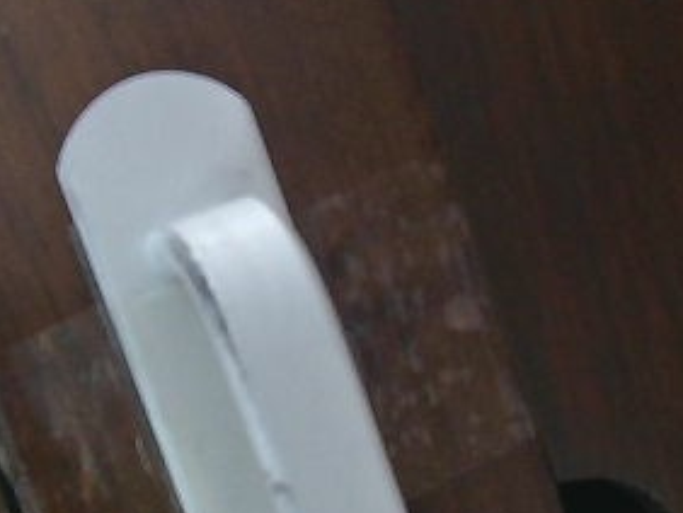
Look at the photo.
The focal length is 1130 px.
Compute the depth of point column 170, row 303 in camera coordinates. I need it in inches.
Estimated at 6.1 in.
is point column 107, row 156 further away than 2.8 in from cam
Yes.
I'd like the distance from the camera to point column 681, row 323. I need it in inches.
7.5 in.
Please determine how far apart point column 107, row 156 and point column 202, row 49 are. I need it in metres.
It comes to 0.022 m.
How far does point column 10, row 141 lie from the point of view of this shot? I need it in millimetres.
Approximately 159 mm.
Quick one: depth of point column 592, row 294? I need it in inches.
It's about 7.3 in away.
